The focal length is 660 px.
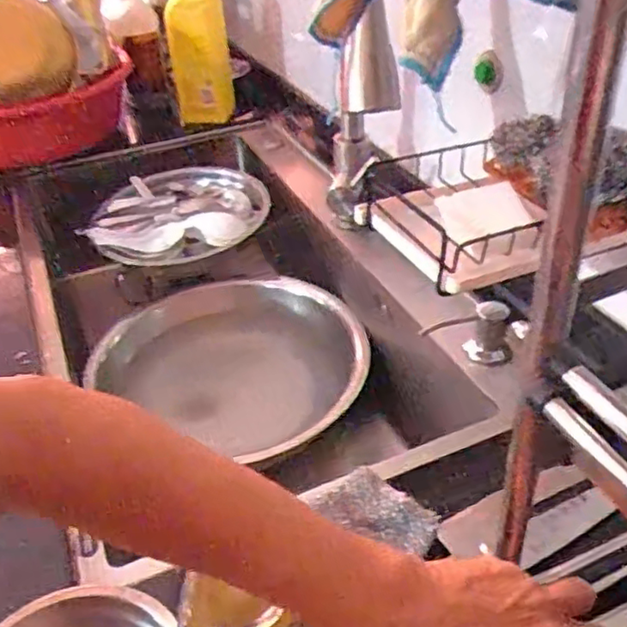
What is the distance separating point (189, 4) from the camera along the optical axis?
1109 millimetres

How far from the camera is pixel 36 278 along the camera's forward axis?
0.947 meters

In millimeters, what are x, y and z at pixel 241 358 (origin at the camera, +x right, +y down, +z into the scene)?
(-108, 68, 992)

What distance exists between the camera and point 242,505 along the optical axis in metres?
0.298

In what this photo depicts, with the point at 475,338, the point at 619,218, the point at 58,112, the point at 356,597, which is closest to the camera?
the point at 356,597

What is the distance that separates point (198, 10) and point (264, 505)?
1024 millimetres

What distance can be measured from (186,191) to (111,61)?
314 millimetres

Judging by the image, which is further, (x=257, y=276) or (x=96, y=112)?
(x=96, y=112)

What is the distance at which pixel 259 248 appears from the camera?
961mm

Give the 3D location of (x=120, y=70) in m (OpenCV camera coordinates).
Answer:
(-0.332, -0.418, 1.140)

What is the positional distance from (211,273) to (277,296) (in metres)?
0.106

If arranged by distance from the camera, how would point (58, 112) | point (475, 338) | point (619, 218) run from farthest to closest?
point (58, 112) → point (475, 338) → point (619, 218)

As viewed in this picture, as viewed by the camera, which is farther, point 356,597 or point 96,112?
point 96,112

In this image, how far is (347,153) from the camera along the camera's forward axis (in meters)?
0.884

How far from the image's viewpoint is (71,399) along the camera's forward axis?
295mm

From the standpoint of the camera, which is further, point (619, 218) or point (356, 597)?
point (619, 218)

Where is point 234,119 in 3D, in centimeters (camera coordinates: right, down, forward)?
(-14.6, -35.6, 121.5)

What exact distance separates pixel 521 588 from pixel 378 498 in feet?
0.636

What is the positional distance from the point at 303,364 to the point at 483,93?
473mm

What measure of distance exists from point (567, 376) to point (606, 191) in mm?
284

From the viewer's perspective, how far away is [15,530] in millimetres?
526

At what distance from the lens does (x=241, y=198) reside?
107.1 centimetres

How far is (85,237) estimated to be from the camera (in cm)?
94.9
